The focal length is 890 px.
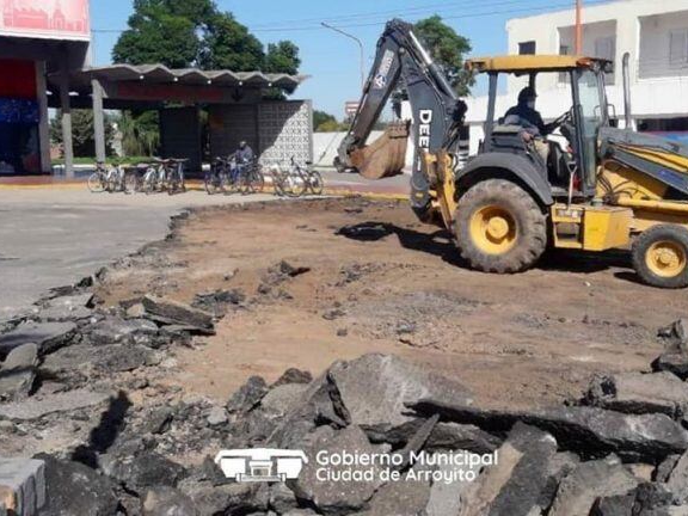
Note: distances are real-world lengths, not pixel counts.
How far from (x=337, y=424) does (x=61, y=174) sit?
33170 millimetres

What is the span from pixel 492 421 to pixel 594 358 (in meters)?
2.70

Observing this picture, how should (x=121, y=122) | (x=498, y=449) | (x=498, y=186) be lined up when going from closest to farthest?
(x=498, y=449) → (x=498, y=186) → (x=121, y=122)

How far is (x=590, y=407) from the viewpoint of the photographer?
17.3 feet

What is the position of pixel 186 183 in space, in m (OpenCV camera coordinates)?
(-5.29, -2.52, 30.16)

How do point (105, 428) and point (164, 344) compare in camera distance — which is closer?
point (105, 428)

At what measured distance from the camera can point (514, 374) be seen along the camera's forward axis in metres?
7.10

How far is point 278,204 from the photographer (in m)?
22.0

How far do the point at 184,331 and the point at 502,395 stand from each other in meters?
3.32

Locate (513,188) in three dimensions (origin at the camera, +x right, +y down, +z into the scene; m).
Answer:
(2.16, -0.89, 11.35)

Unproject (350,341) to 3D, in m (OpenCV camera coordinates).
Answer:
(0.06, 0.79, 8.47)

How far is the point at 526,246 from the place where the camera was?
11.2m

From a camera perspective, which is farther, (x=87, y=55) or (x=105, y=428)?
(x=87, y=55)

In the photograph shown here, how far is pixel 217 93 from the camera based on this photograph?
31256 mm

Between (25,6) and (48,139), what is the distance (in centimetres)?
563

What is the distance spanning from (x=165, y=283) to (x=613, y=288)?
550 centimetres

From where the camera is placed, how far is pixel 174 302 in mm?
8666

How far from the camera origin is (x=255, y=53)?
2468 inches

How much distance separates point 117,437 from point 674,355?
4198mm

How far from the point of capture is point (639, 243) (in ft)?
35.1

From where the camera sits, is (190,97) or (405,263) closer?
(405,263)

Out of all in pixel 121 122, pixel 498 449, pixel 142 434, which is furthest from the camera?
pixel 121 122

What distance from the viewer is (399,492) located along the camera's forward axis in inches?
187
